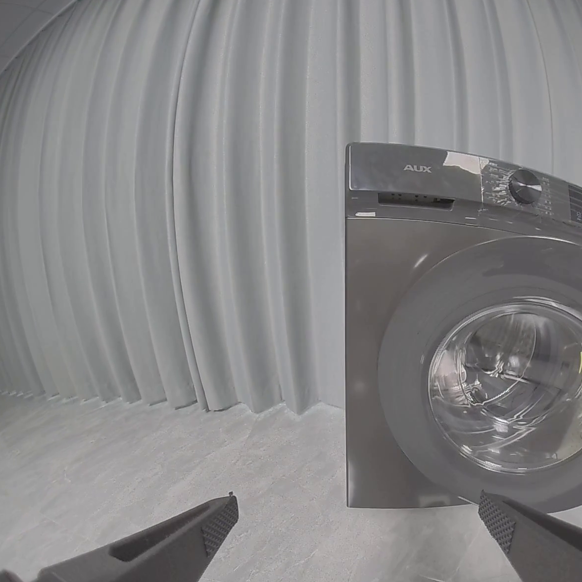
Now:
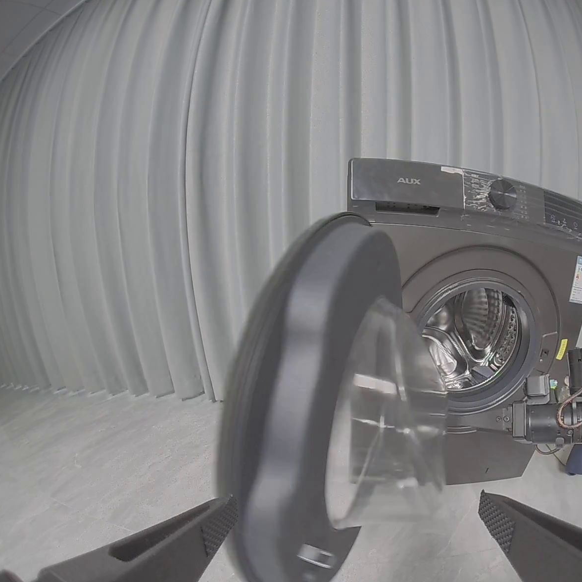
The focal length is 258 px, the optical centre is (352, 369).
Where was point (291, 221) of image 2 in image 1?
[285, 218]
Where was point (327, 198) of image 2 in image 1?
[325, 193]
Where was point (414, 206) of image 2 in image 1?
[424, 198]
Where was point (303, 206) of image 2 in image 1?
[299, 203]
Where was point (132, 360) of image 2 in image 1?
[123, 367]
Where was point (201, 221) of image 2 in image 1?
[190, 221]
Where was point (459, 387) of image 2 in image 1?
[467, 400]
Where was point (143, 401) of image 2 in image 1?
[136, 409]
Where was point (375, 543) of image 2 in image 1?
[378, 571]
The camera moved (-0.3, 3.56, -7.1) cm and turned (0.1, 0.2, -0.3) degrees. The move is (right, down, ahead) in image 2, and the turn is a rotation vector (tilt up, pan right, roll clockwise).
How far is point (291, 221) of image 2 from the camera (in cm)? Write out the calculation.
Match in image 1: (285, 218)
Lens distortion: too large to triangulate
Depth: about 87.0 cm
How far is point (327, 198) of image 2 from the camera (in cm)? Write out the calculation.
Match in image 1: (325, 193)
Lens distortion: too large to triangulate
Depth: about 84.5 cm
